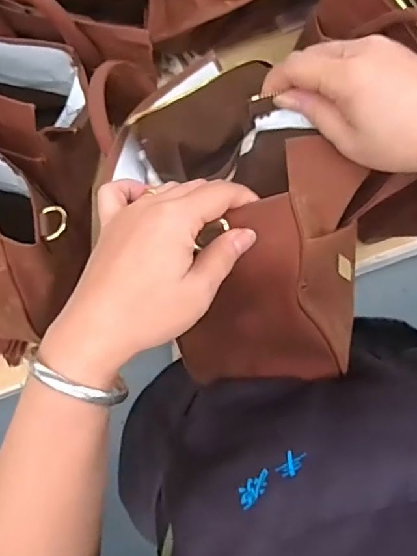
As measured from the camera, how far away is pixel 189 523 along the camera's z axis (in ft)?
0.882

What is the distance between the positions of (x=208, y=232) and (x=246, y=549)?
0.164 metres

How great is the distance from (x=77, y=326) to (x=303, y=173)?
158 mm

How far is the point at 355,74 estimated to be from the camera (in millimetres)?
254

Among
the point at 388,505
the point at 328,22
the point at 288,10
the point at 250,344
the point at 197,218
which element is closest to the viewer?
the point at 388,505

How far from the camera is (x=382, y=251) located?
22.80 inches

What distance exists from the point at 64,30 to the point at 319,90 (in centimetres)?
23.7

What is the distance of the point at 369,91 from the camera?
252mm

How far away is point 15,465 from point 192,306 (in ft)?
0.398

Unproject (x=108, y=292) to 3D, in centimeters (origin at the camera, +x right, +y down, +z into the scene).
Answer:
(-5.1, 0.6, 26.5)

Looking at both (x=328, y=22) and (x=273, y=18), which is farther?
(x=273, y=18)

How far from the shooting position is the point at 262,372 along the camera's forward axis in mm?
400

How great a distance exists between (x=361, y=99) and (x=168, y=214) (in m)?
0.120

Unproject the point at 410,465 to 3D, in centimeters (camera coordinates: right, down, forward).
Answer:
(8.4, 7.6, 22.2)

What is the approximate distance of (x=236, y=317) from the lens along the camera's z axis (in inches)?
14.31

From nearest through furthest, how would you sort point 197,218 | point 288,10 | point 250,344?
point 197,218 < point 250,344 < point 288,10

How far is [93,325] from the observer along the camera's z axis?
0.868 feet

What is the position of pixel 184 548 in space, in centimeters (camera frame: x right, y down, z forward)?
(-1.1, 12.1, 25.1)

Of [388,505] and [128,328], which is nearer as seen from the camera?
[388,505]

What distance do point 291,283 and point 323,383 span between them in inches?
3.08

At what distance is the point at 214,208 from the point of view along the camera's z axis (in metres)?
0.282

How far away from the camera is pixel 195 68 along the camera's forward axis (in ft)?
1.476

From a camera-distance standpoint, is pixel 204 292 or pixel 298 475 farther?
pixel 204 292
